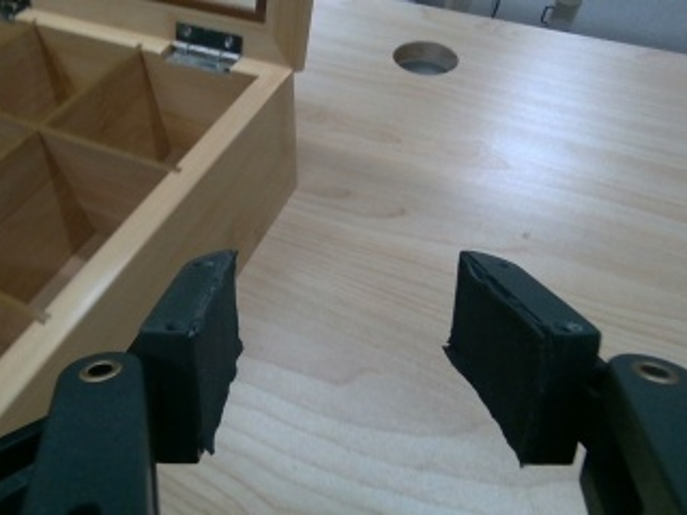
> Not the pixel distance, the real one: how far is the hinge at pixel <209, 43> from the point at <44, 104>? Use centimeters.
They're about 11.5 centimetres apart.
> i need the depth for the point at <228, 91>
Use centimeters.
Approximately 22.2 centimetres.
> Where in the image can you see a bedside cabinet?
This image doesn't seem to have a bedside cabinet in it.
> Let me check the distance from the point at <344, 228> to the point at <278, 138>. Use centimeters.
approx 6.1 centimetres
